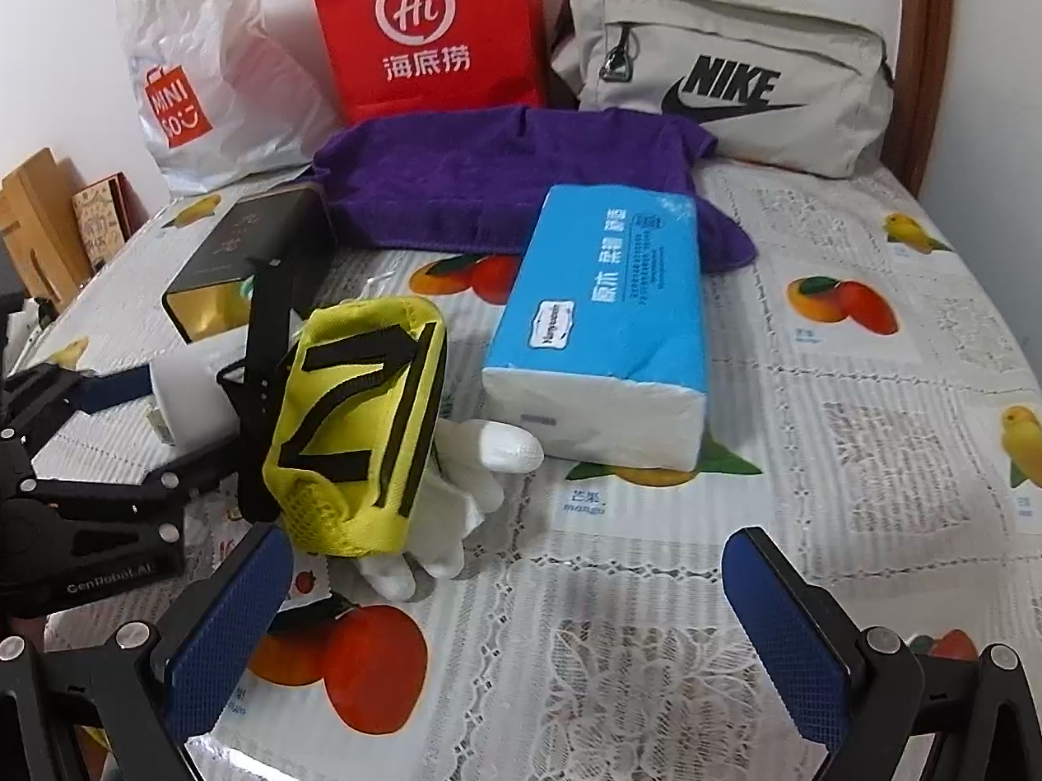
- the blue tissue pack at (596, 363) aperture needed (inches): 3
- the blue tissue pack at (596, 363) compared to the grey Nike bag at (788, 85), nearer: blue tissue pack
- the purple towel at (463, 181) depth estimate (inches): 16
